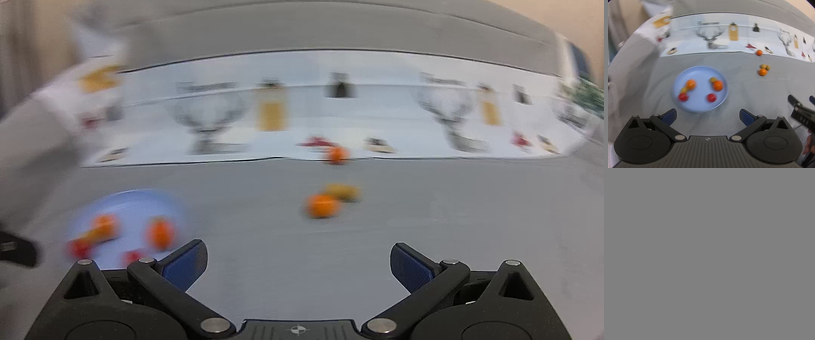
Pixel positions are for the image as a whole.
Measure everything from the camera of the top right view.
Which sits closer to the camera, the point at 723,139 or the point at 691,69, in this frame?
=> point at 723,139
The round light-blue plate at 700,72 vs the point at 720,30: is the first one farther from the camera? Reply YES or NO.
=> NO
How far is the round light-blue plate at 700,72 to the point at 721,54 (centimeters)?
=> 17.0
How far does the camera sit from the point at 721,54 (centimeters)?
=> 47.9
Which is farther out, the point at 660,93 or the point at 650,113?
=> point at 660,93
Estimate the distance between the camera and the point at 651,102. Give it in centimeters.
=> 30.8
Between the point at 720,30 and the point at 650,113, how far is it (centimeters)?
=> 58.4
